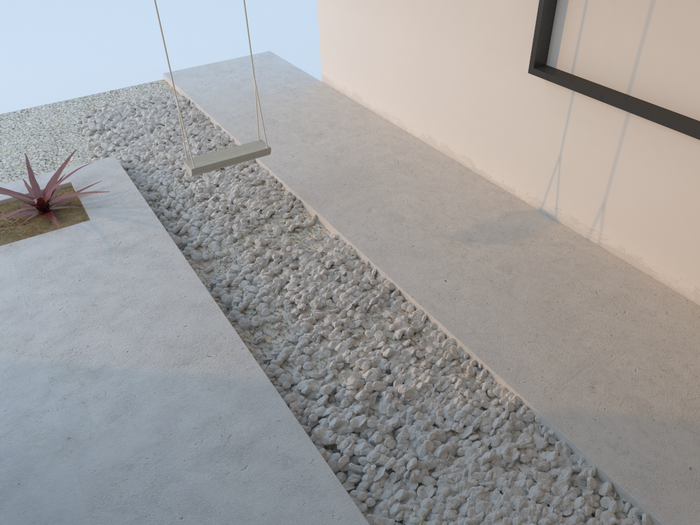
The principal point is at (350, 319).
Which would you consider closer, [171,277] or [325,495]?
[325,495]

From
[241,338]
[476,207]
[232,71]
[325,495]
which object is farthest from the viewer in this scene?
[232,71]

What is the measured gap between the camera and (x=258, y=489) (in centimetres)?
205

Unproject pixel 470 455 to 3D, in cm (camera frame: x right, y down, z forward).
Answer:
(45, 50, 223)

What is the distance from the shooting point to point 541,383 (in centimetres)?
246

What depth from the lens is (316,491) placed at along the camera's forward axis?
204cm

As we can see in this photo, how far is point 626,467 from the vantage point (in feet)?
7.03

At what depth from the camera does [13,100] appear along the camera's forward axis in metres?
7.06

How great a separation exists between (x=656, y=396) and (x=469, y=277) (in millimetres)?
1020

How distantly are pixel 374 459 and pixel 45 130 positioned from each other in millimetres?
4076

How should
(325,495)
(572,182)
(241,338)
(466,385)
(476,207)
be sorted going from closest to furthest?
(325,495) → (466,385) → (241,338) → (572,182) → (476,207)

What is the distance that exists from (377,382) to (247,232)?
1431 mm

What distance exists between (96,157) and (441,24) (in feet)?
8.19

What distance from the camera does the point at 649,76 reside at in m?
2.59

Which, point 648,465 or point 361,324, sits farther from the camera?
point 361,324

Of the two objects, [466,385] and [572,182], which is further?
[572,182]

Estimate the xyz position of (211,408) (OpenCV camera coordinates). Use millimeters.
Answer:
(-536, 344, 2337)

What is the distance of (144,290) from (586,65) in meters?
2.36

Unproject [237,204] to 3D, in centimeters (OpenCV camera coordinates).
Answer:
(-69, -70, 368)

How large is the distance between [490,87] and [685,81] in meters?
1.21

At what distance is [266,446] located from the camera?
219 cm

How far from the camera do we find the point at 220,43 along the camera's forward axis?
8493 millimetres

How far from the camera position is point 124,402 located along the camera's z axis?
2.38 meters
